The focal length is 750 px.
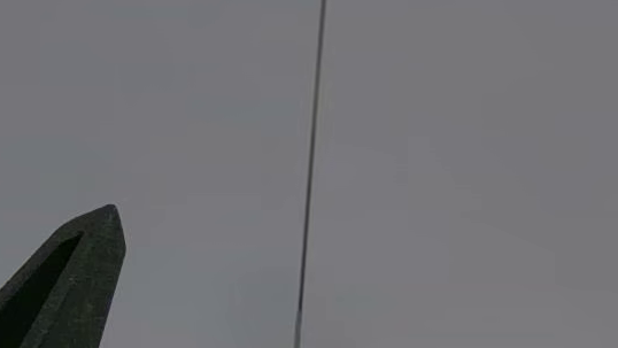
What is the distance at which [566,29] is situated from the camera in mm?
538

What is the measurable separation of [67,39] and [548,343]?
466 mm

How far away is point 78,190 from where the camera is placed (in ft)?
2.126

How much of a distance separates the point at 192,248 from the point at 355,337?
6.37 inches

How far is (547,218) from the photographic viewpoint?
0.584 m

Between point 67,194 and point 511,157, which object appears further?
point 67,194

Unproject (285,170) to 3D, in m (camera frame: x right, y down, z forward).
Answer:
(-0.018, -0.002, 0.609)

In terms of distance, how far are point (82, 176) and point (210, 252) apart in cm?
12.5

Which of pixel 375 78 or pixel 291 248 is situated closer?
pixel 375 78

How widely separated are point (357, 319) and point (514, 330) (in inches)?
5.29

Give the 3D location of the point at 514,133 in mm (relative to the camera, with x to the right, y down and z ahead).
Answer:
(156, -30, 568)

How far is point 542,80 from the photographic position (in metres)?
0.552

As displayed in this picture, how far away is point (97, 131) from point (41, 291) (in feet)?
1.804

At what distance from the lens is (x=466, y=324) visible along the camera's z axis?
2.051 ft

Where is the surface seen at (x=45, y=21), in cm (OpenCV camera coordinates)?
(-20.4, -11.7, 60.5)

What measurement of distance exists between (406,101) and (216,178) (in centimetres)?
16.8

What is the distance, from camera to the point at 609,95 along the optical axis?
1.794ft

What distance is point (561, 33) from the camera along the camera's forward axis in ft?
1.772

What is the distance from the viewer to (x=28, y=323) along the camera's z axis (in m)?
0.092

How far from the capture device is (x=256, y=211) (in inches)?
24.57

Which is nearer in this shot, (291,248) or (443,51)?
(443,51)
